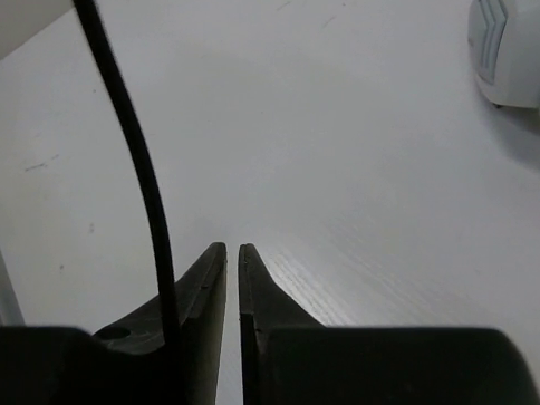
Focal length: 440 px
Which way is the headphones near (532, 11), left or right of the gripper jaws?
Right.
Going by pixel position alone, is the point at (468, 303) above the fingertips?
No.
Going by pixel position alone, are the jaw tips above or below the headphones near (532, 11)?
Below.
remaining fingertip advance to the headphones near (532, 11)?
14.4 cm.
